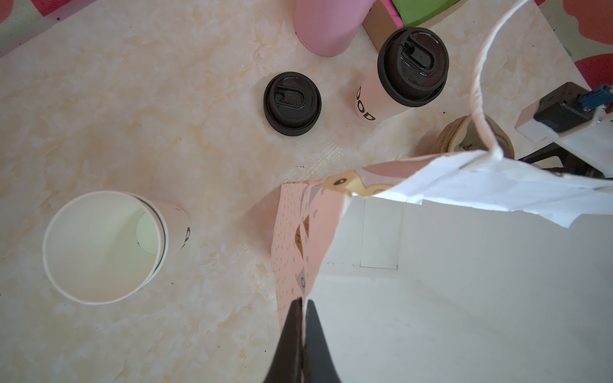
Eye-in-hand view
For lining up with the black lid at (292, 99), which lateral direction is correct for the gripper?
Left
Horizontally in the image, which side of the white cup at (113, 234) is the gripper on?
Right
which way does the black lid move in the image to get to the white cup, up or down?
Down
